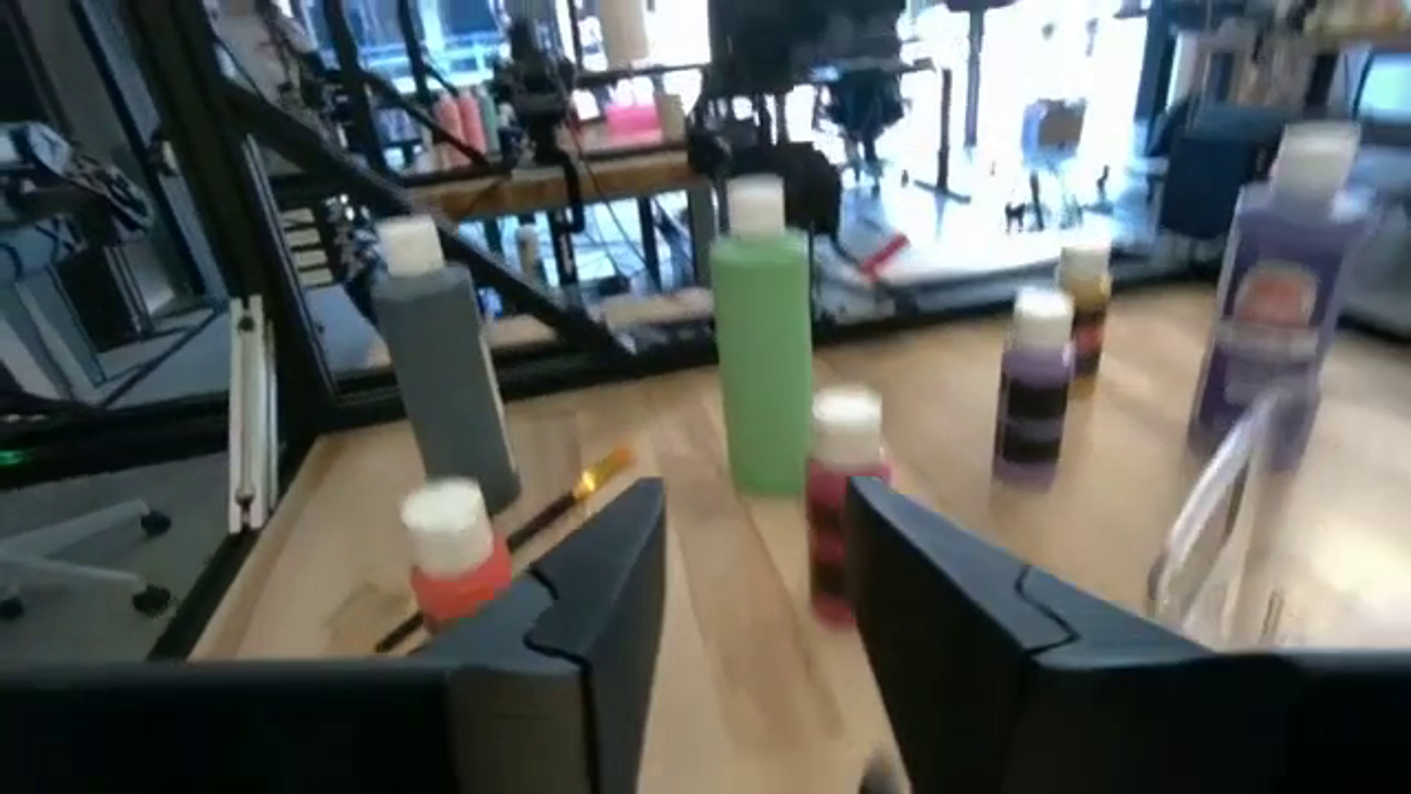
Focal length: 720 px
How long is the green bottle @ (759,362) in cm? 16.8
